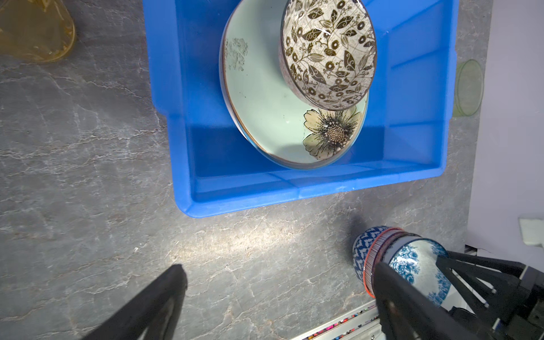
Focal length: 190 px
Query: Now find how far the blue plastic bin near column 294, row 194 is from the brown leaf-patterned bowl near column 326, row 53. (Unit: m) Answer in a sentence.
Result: The estimated distance from the blue plastic bin near column 294, row 194 to the brown leaf-patterned bowl near column 326, row 53 is 0.166 m.
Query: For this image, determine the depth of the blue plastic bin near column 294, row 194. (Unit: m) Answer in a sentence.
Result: Looking through the camera, the blue plastic bin near column 294, row 194 is about 0.187 m away.
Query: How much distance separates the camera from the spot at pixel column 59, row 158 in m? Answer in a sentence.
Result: The photo places the spot at pixel column 59, row 158 at a depth of 0.190 m.
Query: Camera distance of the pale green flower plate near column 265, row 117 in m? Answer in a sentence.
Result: The pale green flower plate near column 265, row 117 appears at a camera distance of 0.226 m.
